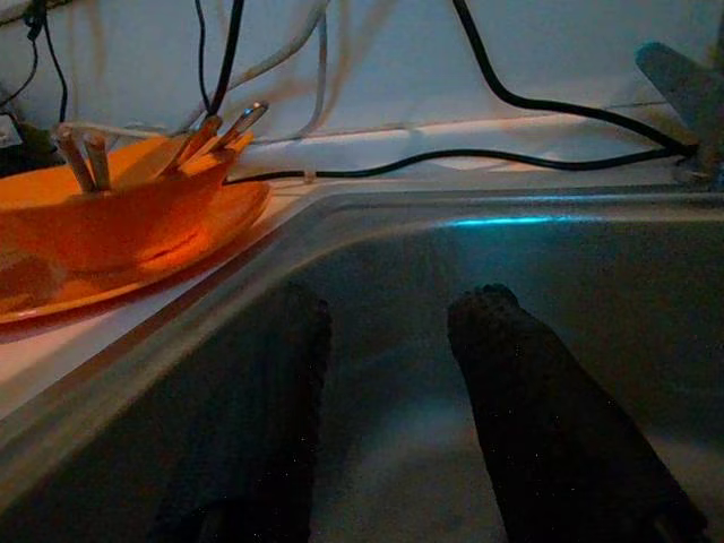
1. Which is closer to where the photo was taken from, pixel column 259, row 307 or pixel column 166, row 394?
Pixel column 166, row 394.
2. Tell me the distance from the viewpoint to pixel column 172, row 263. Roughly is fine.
28 cm.
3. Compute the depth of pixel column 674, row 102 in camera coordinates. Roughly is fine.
23 cm.
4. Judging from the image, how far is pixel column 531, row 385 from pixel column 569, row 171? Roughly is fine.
29 cm.
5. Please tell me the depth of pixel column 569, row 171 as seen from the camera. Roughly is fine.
32 cm.
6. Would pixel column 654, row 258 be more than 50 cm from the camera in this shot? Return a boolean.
False
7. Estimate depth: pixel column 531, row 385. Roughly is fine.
7 cm.
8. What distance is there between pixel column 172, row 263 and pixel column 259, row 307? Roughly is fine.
8 cm.
